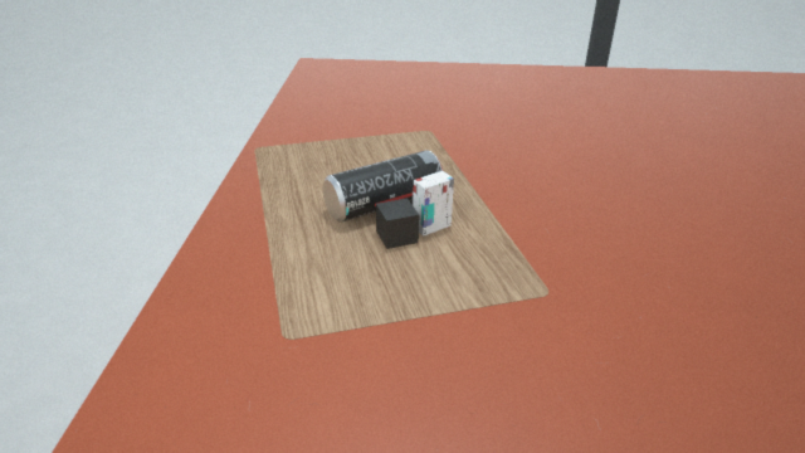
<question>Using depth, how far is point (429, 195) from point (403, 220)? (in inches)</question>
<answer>1.5</answer>
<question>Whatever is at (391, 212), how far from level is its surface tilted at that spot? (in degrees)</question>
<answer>1</answer>
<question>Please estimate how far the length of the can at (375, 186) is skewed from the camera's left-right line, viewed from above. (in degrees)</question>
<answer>31</answer>
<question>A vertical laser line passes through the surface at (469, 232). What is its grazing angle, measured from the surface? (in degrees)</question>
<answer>90</answer>
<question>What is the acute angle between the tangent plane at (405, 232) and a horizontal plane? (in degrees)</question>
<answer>90</answer>
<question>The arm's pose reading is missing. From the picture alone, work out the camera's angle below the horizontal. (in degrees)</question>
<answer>33</answer>
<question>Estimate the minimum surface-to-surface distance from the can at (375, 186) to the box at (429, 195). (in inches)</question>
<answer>1.2</answer>
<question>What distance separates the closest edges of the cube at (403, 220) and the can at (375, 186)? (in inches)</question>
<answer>0.7</answer>
